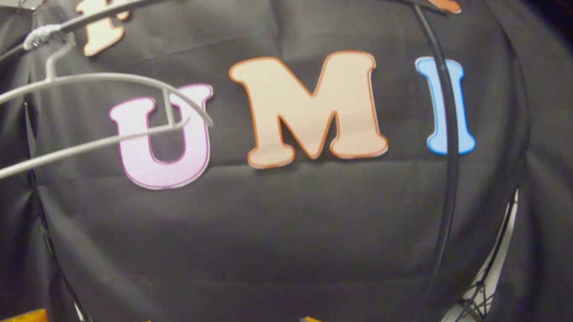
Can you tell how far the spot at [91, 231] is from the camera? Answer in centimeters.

64.9

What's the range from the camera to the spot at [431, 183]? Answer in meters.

0.658

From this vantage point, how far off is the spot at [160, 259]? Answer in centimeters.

65.8

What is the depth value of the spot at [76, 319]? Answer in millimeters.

616

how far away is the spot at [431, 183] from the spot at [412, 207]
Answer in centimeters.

9.2

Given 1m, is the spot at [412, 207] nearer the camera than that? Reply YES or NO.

YES.

